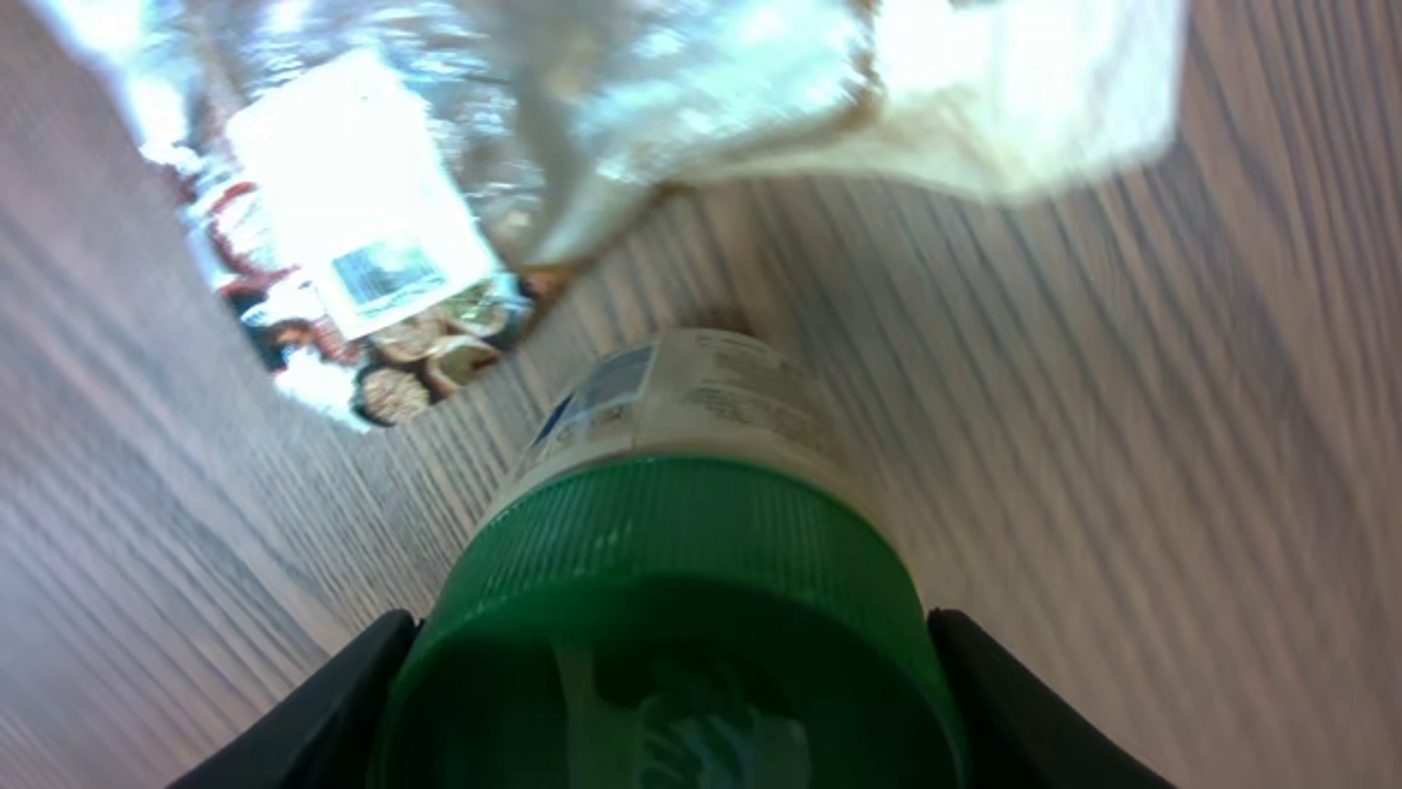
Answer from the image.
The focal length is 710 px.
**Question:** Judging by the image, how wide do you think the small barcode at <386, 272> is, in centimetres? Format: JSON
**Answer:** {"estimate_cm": 1.3}

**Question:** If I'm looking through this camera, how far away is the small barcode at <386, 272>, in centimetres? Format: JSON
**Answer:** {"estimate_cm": 15.1}

